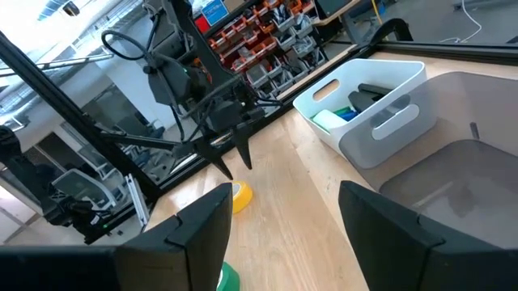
Seen from the wrist camera, the white bin at pixel x=398, y=75 is offset from the fingertips by 19 centimeters right.
Seen from the wrist camera, the green tape roll at pixel x=229, y=277 is offset from the fingertips by 5 centimeters left.
The fingertips would draw even with the white bin at pixel x=398, y=75 after a forward move of 29 centimeters.
The fingertips would draw even with the green tape roll at pixel x=229, y=277 after a forward move of 14 centimeters.
